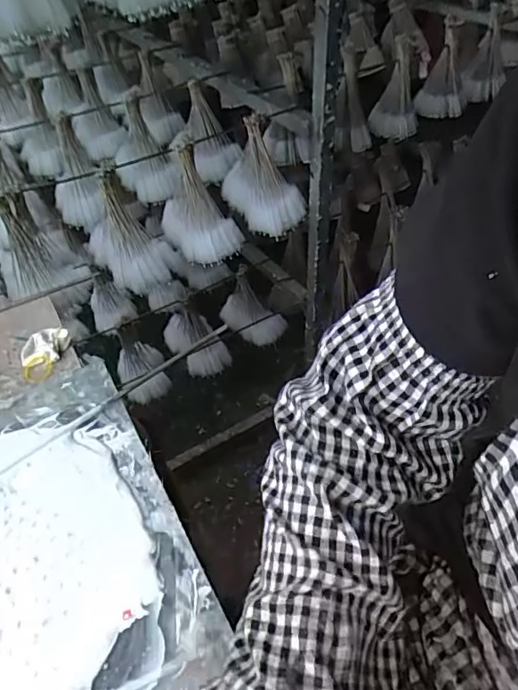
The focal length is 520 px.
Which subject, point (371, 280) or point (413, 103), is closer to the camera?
point (413, 103)

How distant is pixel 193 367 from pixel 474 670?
0.899 m

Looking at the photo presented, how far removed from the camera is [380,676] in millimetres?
312

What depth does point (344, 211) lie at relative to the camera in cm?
142.4

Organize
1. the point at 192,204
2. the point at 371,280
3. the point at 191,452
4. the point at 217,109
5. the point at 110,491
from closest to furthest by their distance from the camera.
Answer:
the point at 110,491 < the point at 192,204 < the point at 217,109 < the point at 191,452 < the point at 371,280

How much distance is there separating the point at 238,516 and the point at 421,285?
97.1 cm

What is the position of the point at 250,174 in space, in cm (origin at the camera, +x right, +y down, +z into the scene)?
(-1.6, -31.7, 96.3)

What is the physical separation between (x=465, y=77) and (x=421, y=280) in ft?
3.856

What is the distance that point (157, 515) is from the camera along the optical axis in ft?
1.418

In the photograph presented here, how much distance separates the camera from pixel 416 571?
1.458ft

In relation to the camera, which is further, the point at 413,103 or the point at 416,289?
the point at 413,103

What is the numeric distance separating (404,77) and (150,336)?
809mm

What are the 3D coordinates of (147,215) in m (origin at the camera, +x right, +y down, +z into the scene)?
(-0.330, -0.382, 1.537)

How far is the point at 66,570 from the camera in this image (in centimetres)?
40.0

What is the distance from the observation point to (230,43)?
3.849 feet

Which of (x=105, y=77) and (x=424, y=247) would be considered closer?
(x=424, y=247)

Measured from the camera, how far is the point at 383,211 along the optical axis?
1517 mm

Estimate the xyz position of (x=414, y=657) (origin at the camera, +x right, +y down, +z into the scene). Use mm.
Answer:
(120, 241, 400)

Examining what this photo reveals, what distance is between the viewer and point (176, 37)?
127.0cm

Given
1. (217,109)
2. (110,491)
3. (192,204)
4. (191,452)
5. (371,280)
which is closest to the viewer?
(110,491)

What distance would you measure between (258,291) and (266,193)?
49.0 cm

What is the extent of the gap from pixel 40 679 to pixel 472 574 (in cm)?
32.7

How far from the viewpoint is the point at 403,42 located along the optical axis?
3.451 feet
